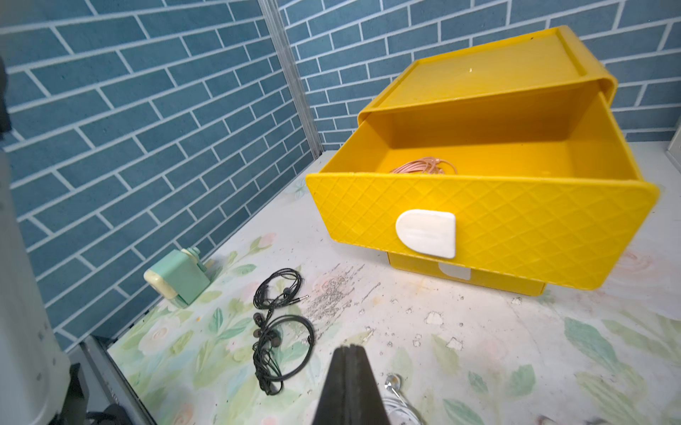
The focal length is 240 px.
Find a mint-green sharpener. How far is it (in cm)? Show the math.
Position in the image: (176, 275)
Endpoints: (164, 257), (199, 295)
Size in pixels = sqrt((199 - 164)**2 + (295 - 257)**2) = 52 px
Real size ~ 8.8 cm
Depth = focal length * real size / size in pixels = 240 * 8.8 / 52 = 40.6 cm
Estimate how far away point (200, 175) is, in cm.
57.8
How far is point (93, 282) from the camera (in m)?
0.445
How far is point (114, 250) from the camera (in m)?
0.464
